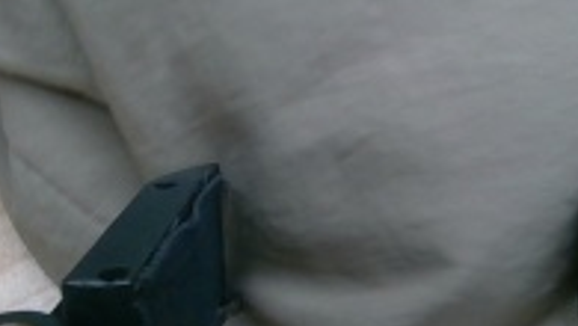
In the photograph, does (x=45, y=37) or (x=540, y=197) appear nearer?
(x=540, y=197)

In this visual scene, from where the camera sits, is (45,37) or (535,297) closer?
(535,297)

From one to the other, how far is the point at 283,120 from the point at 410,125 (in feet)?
0.060

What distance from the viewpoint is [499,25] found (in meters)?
0.093

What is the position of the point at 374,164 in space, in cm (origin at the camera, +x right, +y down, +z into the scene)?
(1.2, 0.0, 9.0)

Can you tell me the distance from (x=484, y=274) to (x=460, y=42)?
0.033 metres

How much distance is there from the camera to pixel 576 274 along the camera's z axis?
0.093 m

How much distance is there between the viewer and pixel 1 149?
4.54 inches

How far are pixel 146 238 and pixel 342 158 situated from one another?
1.16 inches

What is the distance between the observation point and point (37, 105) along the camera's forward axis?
114 mm

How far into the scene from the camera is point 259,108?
3.72 inches

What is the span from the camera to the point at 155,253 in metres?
0.074

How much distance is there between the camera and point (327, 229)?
9.1cm

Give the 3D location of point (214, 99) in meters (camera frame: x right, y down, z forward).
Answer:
(-0.011, -0.009, 0.097)

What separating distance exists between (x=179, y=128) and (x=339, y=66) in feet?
0.085

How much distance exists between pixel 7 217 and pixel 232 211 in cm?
5.2

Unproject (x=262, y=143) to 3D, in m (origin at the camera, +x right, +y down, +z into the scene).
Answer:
(-0.004, -0.003, 0.094)

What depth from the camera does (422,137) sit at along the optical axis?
0.090 m

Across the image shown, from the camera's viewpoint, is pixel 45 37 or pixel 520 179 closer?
pixel 520 179

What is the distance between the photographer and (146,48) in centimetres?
10.1

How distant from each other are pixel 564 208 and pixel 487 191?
1.3 cm
